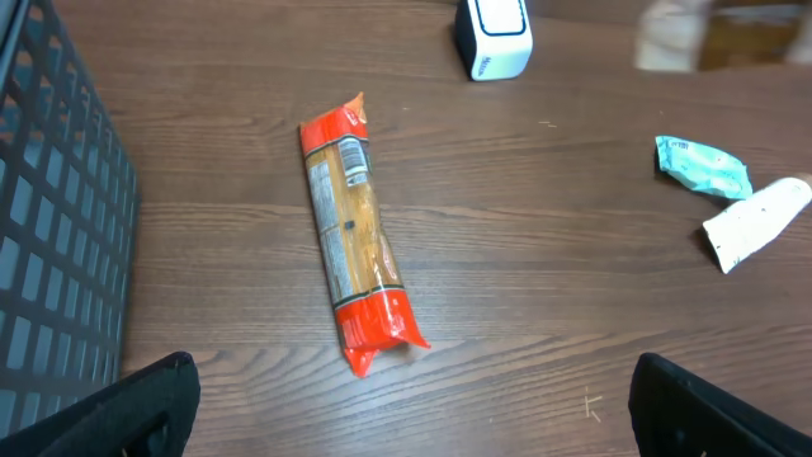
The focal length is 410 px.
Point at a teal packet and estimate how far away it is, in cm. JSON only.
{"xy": [700, 165], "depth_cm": 58.4}
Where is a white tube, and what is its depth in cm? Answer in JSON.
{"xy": [751, 222], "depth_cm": 55.3}
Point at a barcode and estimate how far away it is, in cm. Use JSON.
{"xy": [350, 150], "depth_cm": 45.5}
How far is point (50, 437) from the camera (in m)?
0.060
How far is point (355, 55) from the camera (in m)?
0.588
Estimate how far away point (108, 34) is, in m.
0.526
